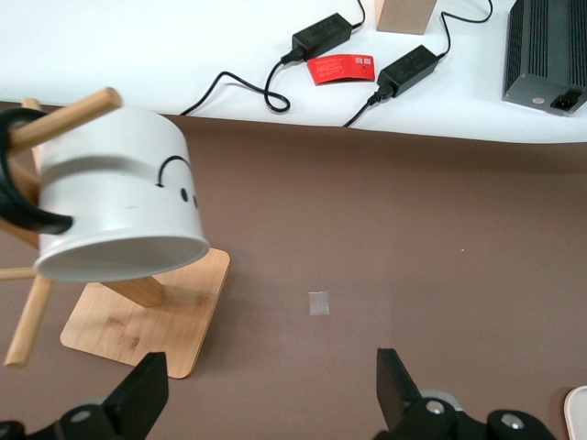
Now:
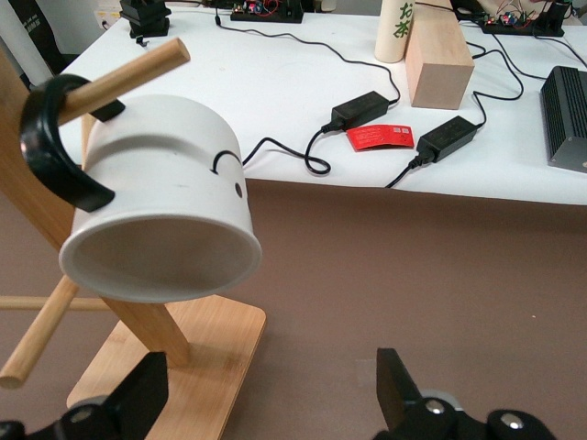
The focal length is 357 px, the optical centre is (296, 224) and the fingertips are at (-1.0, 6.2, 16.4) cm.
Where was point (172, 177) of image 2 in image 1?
[122, 199]
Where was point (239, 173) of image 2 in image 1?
[186, 176]
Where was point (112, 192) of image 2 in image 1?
[69, 218]
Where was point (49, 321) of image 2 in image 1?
[37, 311]
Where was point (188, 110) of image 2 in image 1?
[130, 122]
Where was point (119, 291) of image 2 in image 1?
[91, 276]
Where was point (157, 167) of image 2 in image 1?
[107, 190]
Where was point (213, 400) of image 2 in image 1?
[187, 331]
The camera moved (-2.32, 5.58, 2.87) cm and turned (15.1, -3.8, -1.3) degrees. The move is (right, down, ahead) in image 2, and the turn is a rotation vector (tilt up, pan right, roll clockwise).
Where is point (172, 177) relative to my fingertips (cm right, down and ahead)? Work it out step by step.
In image 1: (122, 199)
Lens distortion: small
Without the rotation = (122, 199) rotated by (-15.1, 3.8, 1.3) degrees = (148, 290)
Disparity in y = 290 - 177 = 113 px
Pixels from centre = 290 - 224 = 66 px
Depth = (focal length * move down - pixels from centre * move ahead) / disparity = (357 * 5.58 - 66 * 2.87) / 113 = (1992.06 - 189.42) / 113 = 1802.64 / 113 = 16.0 cm
Right of the camera = (x - centre x) * depth / focal length = (172 - 296) * 16.0 / 357 = -5.6 cm
Down from the camera = (y - centre y) * depth / focal length = (177 - 224) * 16.0 / 357 = -2.1 cm
Offset = (right, down, depth) - fingertips = (-5.6, -2.1, 16.0) - (-1.0, 6.2, 16.4) = (-4.6, -8.3, -0.4) cm
Is that point where the fingertips would close? no
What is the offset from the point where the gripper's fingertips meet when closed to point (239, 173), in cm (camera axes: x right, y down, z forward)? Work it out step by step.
In image 1: (186, 176)
Lens distortion: small
Without the rotation = (186, 176) rotated by (-15.1, 3.8, 1.3) degrees = (212, 268)
Disparity in y = 268 - 173 = 95 px
Pixels from centre = 268 - 224 = 44 px
Depth = (focal length * move down - pixels from centre * move ahead) / disparity = (357 * 5.58 - 44 * 2.87) / 95 = (1992.06 - 126.28) / 95 = 1865.78 / 95 = 19.6 cm
Right of the camera = (x - centre x) * depth / focal length = (239 - 296) * 19.6 / 357 = -3.1 cm
Down from the camera = (y - centre y) * depth / focal length = (173 - 224) * 19.6 / 357 = -2.8 cm
Offset = (right, down, depth) - fingertips = (-3.1, -2.8, 19.6) - (-1.0, 6.2, 16.4) = (-2.1, -9.0, 3.2) cm
Is that point where the fingertips would close? no
